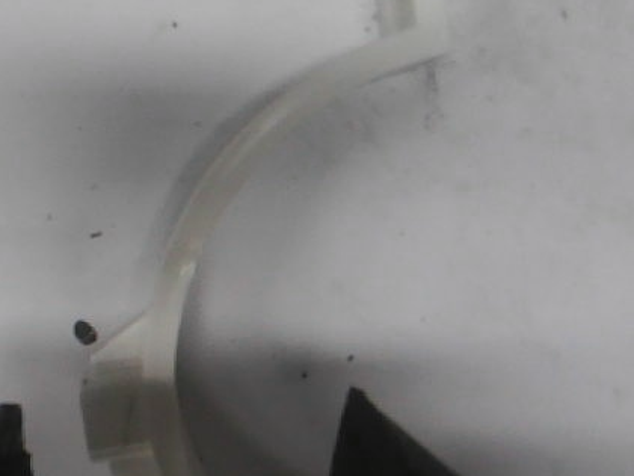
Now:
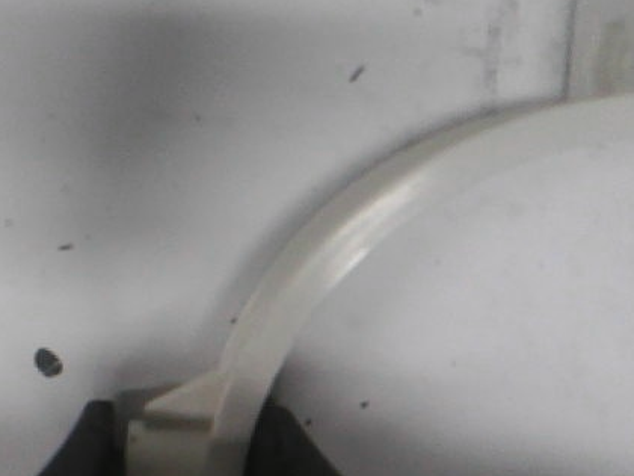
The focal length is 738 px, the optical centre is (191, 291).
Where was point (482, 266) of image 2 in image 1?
[443, 236]
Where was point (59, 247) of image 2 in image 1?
[91, 235]
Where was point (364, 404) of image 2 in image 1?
[352, 358]
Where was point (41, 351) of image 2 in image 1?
[79, 323]
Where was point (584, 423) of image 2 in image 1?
[542, 367]
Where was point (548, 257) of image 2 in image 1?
[498, 226]
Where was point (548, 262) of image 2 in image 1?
[499, 229]
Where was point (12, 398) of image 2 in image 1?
[56, 363]
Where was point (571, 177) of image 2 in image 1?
[512, 158]
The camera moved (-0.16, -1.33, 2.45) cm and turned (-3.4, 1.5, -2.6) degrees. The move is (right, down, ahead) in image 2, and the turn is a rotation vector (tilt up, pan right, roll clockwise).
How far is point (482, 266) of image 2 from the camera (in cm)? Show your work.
In image 1: (443, 236)
Lens distortion: small
Without the rotation = (443, 236) rotated by (3.4, -1.5, 2.6) degrees = (426, 203)
Disparity in y = 203 - 266 = -63 px
Pixels from centre = 203 - 291 = -88 px
Depth = (focal length * move down - pixels from centre * move ahead) / disparity = (738 * (-1.33) - (-88) * 2.45) / (-63) = (-981.54 - (-215.6)) / (-63) = -765.94 / (-63) = 12.2 cm
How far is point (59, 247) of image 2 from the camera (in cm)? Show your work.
In image 1: (91, 235)
Lens distortion: small
Without the rotation = (91, 235) rotated by (3.4, -1.5, 2.6) degrees = (74, 185)
Disparity in y = 185 - 247 = -62 px
Pixels from centre = 185 - 291 = -106 px
Depth = (focal length * move down - pixels from centre * move ahead) / disparity = (738 * (-1.33) - (-106) * 2.45) / (-62) = (-981.54 - (-259.7)) / (-62) = -721.84 / (-62) = 11.6 cm
